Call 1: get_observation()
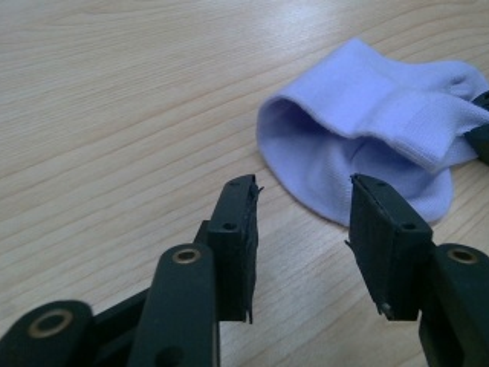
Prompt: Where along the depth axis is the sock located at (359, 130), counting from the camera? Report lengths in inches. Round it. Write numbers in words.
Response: Four inches.

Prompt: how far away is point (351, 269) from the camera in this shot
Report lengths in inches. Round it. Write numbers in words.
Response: Five inches.

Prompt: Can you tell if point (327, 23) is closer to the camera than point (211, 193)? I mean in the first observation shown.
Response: No.

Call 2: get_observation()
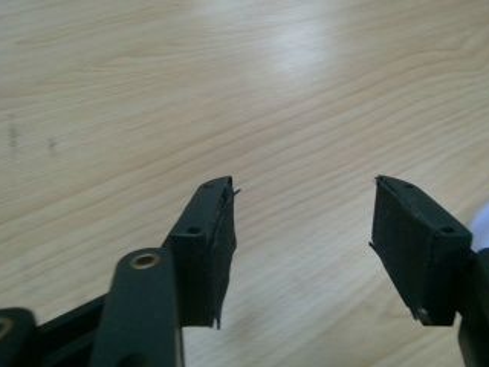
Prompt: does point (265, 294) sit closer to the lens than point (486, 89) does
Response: Yes.

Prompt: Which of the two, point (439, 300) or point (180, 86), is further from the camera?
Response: Point (180, 86).

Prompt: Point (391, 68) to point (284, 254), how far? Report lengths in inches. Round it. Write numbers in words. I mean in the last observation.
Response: Six inches.

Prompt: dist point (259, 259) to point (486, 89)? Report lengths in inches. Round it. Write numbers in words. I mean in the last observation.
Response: Eight inches.

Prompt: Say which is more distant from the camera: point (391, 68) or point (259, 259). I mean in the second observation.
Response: Point (391, 68).

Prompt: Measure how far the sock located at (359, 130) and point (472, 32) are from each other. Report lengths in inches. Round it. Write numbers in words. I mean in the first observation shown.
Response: Six inches.

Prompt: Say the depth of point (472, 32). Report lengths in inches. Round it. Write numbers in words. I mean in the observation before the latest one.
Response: Seven inches.

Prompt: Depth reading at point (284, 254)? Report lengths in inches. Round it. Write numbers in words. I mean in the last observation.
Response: Six inches.

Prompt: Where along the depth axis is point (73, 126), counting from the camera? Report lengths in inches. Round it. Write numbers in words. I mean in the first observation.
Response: Seven inches.

